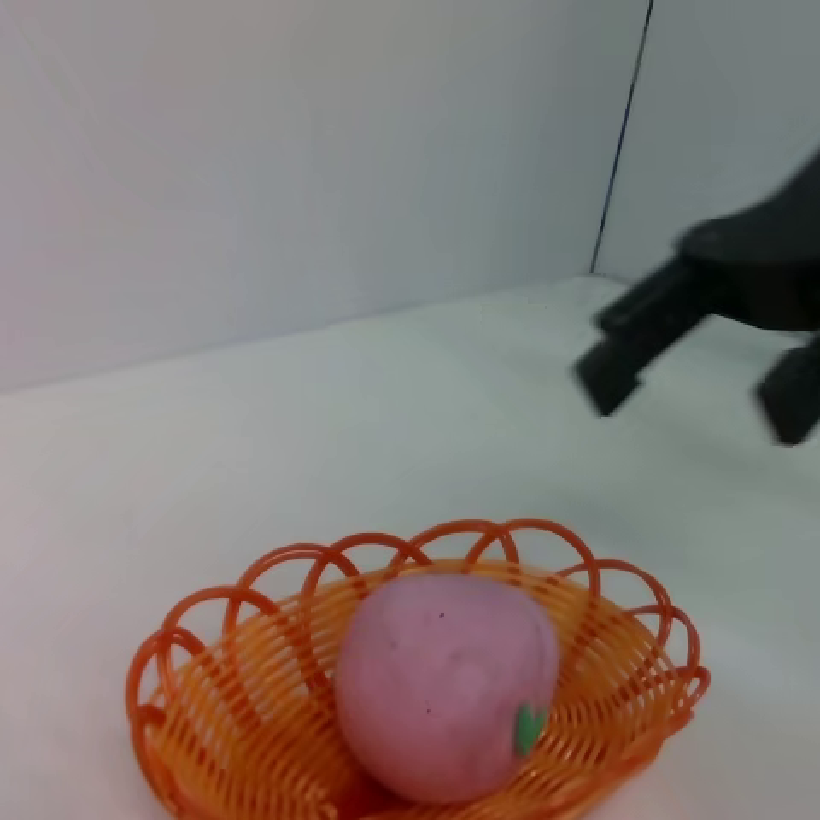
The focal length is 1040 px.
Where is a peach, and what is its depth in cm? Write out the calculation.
Location: (448, 685)
Edges: (336, 661), (548, 714)
Size in pixels = sqrt((548 - 336)^2 + (714 - 661)^2) = 219 px
True size: about 5.8 cm
Distance from the camera = focal length * true size / size in pixels = 1040 * 5.8 / 219 = 27.5 cm
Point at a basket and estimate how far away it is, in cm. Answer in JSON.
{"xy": [257, 701], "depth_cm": 27.5}
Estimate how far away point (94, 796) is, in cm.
26.7
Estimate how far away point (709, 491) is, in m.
0.52
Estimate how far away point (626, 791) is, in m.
0.30
